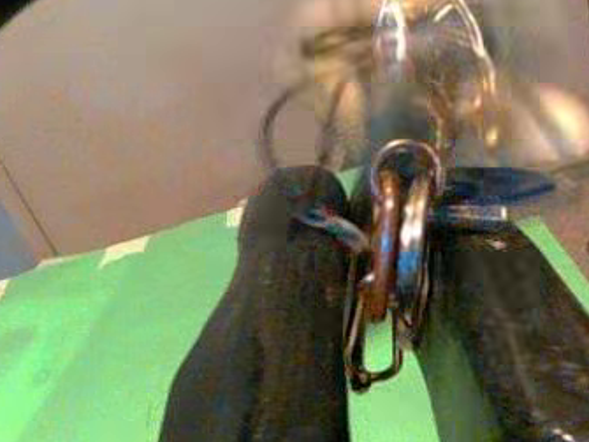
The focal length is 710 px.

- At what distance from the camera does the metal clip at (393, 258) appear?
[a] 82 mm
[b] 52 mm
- a
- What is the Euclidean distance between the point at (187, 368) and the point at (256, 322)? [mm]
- 8 mm
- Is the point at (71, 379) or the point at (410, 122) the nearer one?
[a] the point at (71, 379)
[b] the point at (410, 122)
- b
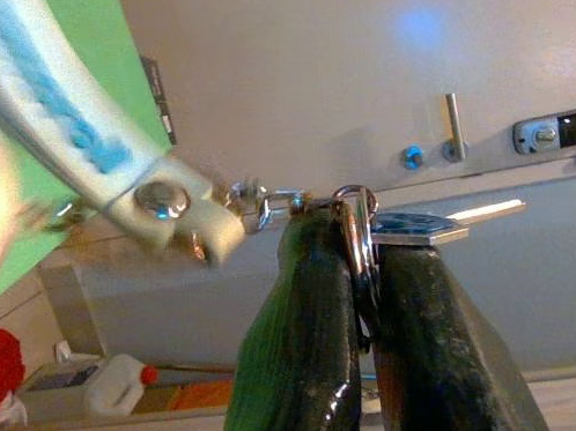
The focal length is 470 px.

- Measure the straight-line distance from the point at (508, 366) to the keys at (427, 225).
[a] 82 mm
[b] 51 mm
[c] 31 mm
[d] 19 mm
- c
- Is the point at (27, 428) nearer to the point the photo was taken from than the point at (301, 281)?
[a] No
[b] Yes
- a
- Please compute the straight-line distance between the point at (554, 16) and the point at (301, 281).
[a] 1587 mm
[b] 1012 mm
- b
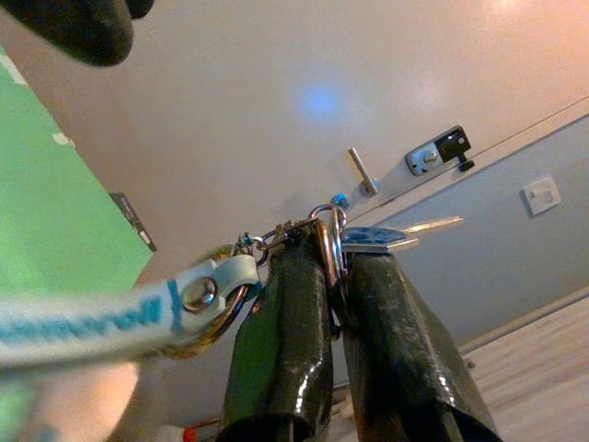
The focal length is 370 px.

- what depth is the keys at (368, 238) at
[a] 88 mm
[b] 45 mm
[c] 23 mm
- a
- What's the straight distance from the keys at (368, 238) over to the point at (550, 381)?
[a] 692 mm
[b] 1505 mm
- a
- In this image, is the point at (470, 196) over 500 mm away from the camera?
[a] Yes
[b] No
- a
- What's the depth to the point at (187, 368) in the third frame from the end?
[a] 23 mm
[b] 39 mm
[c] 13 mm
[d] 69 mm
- d
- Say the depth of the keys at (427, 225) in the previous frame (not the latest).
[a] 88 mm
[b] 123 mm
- a
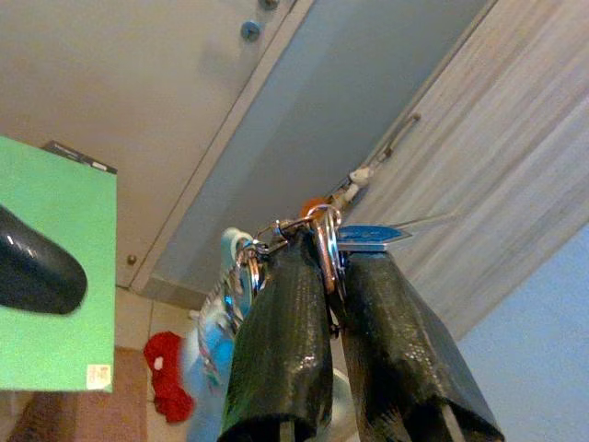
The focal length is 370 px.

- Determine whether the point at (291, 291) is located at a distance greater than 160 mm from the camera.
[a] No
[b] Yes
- a
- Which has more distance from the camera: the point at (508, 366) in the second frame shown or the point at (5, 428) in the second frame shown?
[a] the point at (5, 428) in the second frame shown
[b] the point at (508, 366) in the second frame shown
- a
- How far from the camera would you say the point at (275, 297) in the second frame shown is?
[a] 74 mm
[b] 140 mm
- a
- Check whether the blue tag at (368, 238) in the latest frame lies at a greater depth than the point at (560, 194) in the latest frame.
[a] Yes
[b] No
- b
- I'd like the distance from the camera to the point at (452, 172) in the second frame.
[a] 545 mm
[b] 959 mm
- b
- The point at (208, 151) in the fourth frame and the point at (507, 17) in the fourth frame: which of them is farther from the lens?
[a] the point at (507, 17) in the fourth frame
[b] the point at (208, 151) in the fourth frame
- b
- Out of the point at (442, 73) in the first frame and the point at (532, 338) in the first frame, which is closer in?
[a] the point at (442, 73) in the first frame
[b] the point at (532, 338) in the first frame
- b
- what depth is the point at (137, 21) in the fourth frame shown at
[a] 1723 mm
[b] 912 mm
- b
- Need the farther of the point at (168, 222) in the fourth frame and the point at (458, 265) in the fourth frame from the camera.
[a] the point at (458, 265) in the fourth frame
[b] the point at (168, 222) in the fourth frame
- b
